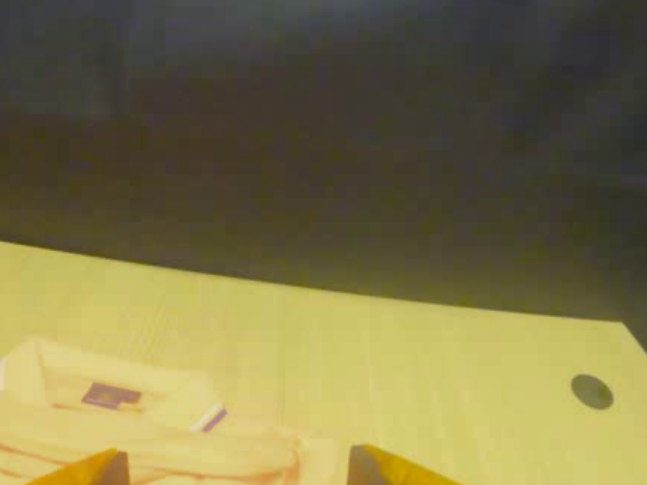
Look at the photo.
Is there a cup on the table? No, there isn't.
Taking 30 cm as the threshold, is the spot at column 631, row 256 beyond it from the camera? yes
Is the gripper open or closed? The gripper is open.
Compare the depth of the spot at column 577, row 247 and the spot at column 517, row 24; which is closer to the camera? The spot at column 517, row 24, I think.
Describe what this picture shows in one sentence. A pale piece of fabric that looks like a garment lies on a light wooden table in front of a dark backdrop, with gripper fingers at the bottom edge.
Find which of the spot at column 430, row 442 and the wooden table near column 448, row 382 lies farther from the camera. The farther one is the wooden table near column 448, row 382.
